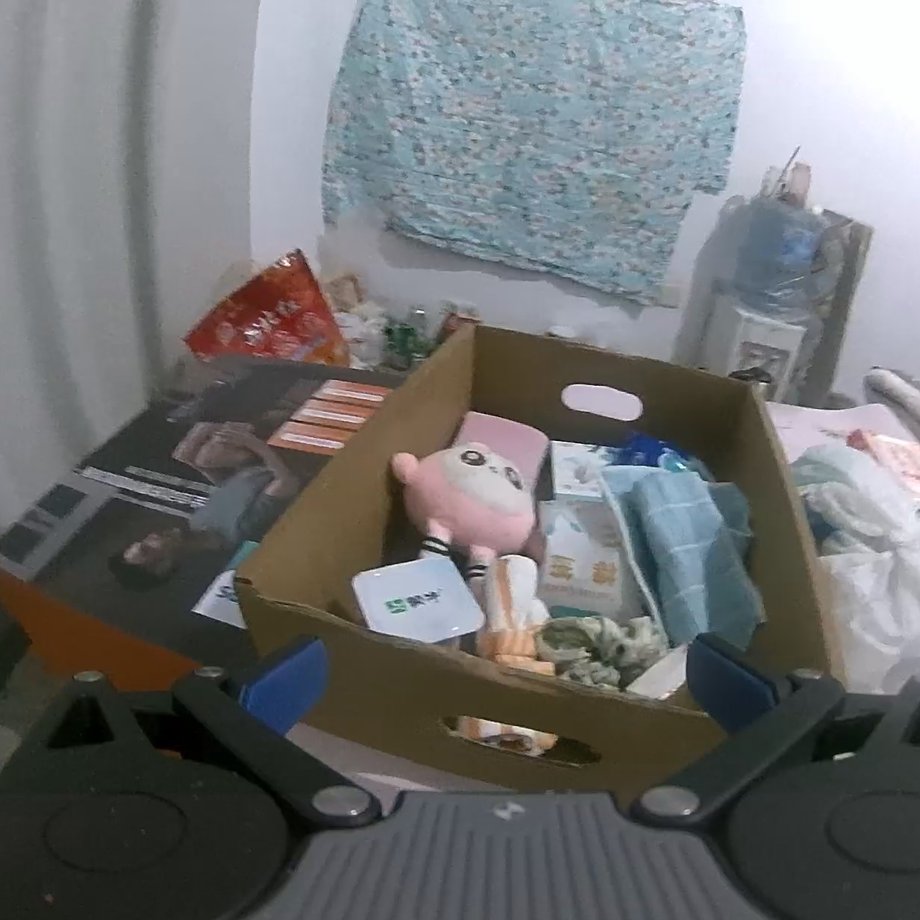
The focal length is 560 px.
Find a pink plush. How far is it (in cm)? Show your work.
Position in the image: (465, 496)
Edge pixels: (411, 519), (523, 480)
Span in the image = sqrt((523 - 411)**2 + (519 - 480)**2) = 119 px
Actual span ~ 8.2 cm
Distance from the camera = focal length * actual span / span in the image = 560 * 8.2 / 119 = 38.6 cm
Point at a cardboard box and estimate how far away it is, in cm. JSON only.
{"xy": [395, 695], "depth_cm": 24.0}
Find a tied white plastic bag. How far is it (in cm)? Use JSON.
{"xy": [893, 567], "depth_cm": 32.8}
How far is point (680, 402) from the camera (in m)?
0.504
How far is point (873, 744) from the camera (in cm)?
6.5
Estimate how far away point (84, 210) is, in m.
0.902
